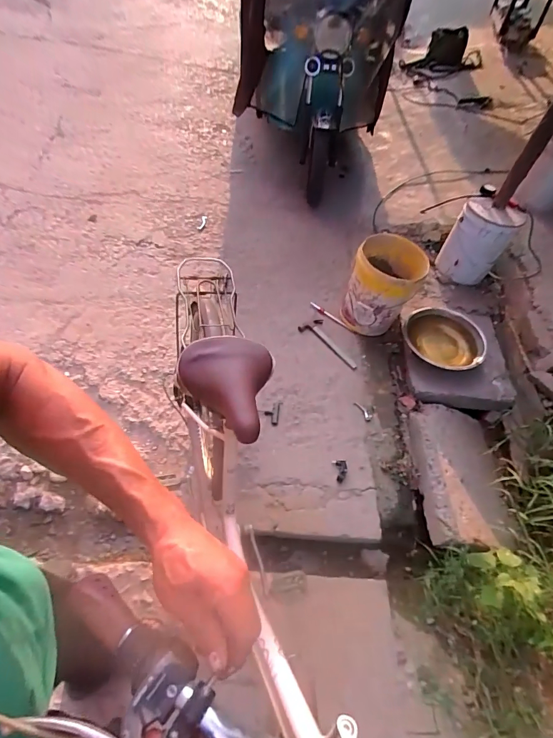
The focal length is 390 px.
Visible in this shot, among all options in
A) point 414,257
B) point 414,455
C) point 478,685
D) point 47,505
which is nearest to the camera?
point 478,685

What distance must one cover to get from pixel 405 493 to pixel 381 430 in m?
0.270

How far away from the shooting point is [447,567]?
133.1cm

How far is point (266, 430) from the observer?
1581mm

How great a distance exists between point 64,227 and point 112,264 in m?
0.465

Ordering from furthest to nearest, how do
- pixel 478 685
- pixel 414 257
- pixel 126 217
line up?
pixel 126 217
pixel 414 257
pixel 478 685

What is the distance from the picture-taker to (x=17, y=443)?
0.383m

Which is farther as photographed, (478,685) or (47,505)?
(47,505)

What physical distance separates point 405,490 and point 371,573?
33.1 centimetres

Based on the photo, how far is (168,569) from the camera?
0.337m

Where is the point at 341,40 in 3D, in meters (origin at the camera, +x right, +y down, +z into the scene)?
(0.307, -1.539, 1.896)

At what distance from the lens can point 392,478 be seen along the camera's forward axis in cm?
152.4

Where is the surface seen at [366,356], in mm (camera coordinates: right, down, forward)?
(431, -56, 1869)

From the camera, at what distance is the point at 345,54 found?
1952mm

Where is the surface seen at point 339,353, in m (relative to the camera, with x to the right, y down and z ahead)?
(0.299, -0.070, 1.847)

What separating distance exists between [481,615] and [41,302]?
7.196 feet

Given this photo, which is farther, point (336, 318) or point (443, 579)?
point (336, 318)

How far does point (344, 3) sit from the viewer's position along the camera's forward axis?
2.012 meters

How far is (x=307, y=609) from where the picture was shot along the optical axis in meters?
1.287

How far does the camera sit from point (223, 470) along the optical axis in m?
0.899

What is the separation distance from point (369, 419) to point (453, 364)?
52.2 cm

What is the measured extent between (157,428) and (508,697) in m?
1.425

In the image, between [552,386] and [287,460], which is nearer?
[287,460]
